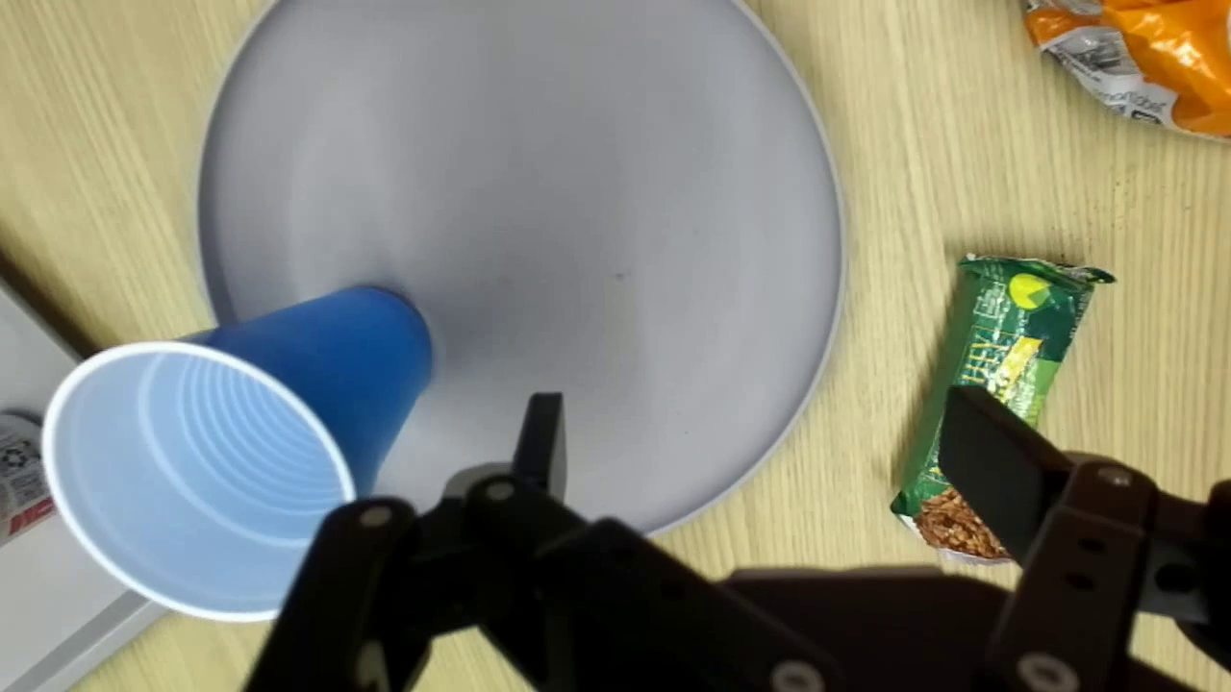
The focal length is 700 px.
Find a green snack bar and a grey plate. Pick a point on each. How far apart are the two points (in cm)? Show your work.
Green snack bar: pixel (1024, 327), depth ≈ 26.6 cm
Grey plate: pixel (596, 174), depth ≈ 28.3 cm
Difference across the image ≈ 17.4 cm
Depth difference = 28.3 − 26.6 = 1.7 cm
Distance = √(difference across the image² + depth difference²) = √(17.4² + 1.7²) = 17.5 cm
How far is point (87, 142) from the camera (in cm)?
30.1
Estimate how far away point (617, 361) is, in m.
0.305
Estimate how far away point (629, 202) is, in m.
0.285
